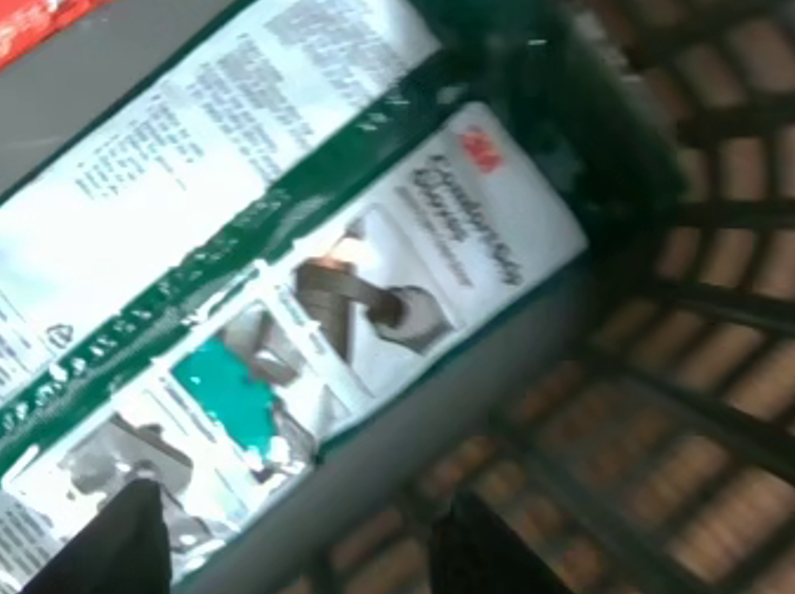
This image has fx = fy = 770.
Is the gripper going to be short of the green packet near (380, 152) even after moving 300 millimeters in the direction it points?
nope
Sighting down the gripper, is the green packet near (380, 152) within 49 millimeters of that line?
yep
